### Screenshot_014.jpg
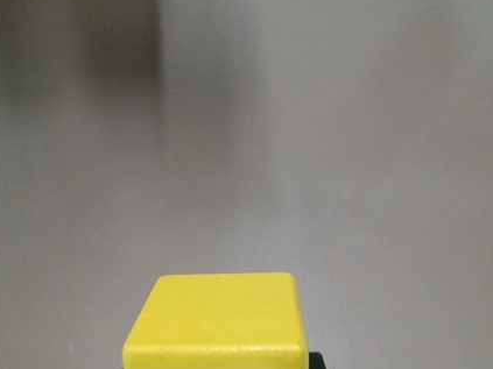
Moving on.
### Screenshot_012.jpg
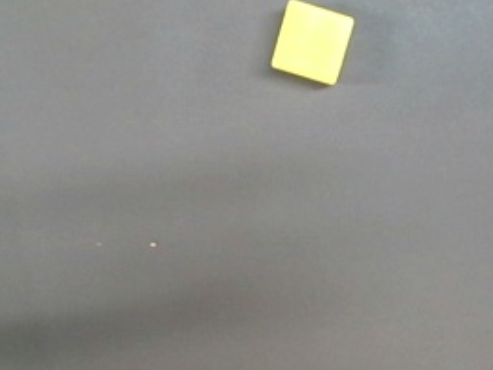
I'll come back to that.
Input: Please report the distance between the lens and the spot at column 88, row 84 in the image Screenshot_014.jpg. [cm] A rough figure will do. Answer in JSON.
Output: {"result_cm": 41}
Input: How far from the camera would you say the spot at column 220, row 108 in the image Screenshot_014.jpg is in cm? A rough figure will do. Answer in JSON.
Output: {"result_cm": 41}
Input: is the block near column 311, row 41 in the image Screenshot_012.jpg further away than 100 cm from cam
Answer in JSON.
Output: {"result": false}
